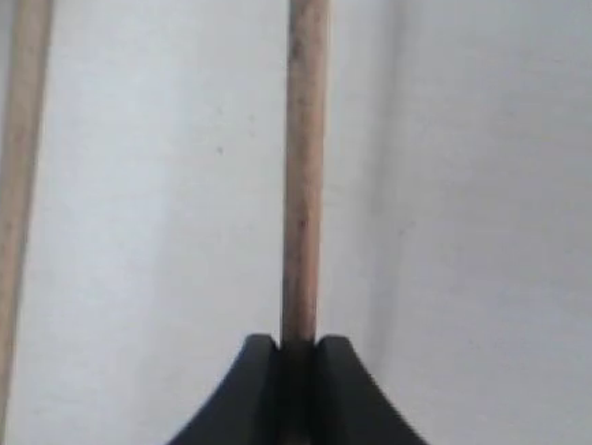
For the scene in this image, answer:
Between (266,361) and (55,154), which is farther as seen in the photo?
(55,154)

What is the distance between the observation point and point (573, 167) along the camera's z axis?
167mm

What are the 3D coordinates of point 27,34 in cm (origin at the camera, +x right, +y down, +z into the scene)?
(-6.5, -4.6, 16.3)

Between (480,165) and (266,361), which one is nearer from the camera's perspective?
(266,361)

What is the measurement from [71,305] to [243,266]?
48mm

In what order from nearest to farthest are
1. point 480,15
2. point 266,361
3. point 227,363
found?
point 266,361
point 480,15
point 227,363

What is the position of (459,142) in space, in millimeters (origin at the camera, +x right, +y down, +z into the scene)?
(40, -20, 166)

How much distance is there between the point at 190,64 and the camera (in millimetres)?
163

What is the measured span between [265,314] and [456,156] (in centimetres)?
6.4

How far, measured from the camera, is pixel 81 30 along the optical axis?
162 mm

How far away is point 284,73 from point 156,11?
3.4 cm

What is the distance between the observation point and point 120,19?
6.34 inches

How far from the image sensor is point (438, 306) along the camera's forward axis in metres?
0.176

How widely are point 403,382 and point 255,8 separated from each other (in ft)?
0.338

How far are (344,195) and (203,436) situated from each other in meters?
0.097

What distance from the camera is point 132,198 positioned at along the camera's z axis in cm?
17.2

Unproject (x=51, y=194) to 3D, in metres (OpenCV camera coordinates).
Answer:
(-0.063, -0.007, 0.172)

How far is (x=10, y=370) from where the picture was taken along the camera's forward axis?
18.4cm

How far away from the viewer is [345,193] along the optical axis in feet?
0.556

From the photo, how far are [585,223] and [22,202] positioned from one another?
143 mm

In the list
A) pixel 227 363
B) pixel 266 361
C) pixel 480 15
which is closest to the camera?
pixel 266 361

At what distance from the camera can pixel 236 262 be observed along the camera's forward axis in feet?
0.574

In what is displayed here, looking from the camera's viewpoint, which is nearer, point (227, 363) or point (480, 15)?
point (480, 15)
